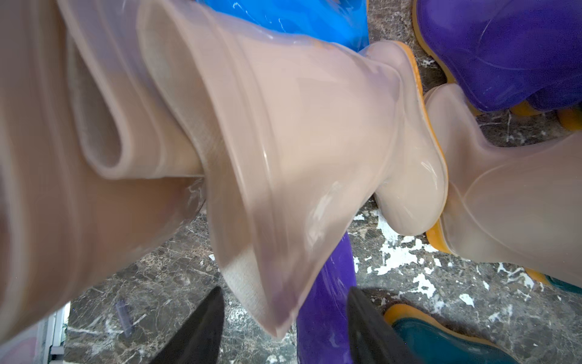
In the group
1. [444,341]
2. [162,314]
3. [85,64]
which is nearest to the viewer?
[85,64]

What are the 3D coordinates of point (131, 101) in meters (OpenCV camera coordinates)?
(-0.047, -0.023, 0.063)

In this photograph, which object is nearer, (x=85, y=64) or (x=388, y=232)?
(x=85, y=64)

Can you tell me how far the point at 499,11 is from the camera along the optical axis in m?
0.259

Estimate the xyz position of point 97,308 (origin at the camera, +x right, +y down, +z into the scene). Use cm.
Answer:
(-26.7, 17.0, 29.0)

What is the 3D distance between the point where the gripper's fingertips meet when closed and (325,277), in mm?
171

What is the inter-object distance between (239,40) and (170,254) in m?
0.314

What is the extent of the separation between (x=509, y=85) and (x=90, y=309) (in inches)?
25.78

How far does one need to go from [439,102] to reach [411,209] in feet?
0.516

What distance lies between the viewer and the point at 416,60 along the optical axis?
359 millimetres

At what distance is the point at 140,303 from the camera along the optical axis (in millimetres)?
293

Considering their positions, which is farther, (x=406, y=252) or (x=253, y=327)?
(x=406, y=252)

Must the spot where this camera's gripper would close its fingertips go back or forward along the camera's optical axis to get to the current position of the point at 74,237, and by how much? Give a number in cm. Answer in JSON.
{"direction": "back", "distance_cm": 3.6}

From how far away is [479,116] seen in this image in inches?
13.85

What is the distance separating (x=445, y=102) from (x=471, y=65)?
2.78 inches

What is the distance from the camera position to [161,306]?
0.294m

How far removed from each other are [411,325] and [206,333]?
29.4 cm

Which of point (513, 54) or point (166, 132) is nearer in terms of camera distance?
point (166, 132)

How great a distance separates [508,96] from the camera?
28.8cm

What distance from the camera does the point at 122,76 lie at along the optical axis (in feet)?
0.206

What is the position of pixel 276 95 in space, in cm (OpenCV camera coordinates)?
(-0.3, -3.2, 8.1)

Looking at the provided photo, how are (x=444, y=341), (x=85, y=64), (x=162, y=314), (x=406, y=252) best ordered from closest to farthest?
(x=85, y=64) < (x=444, y=341) < (x=162, y=314) < (x=406, y=252)

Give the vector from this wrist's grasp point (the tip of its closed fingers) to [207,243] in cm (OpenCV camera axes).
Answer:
(-11.5, 3.7, 21.1)

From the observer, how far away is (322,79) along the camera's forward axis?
101mm

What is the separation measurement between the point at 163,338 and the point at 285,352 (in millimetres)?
176

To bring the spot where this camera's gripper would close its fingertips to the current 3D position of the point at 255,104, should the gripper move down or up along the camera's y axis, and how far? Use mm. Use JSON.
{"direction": "up", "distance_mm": 76}

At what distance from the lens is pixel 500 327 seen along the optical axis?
0.314 meters
